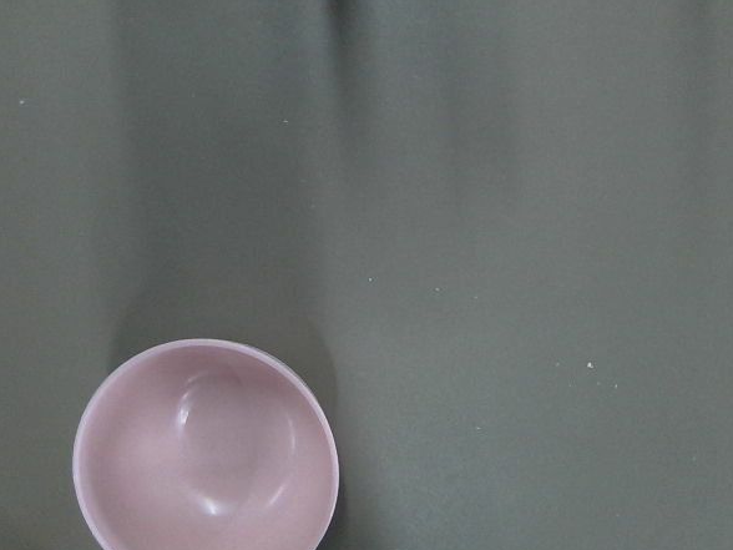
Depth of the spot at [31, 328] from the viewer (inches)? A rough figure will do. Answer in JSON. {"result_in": 13}
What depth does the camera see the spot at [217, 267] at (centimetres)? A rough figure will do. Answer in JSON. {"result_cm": 34}
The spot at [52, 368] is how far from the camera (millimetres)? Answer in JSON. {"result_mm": 344}
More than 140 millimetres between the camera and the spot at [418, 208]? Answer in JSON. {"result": true}
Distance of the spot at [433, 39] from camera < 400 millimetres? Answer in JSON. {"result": true}
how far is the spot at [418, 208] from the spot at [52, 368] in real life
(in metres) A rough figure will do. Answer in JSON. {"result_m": 0.24}
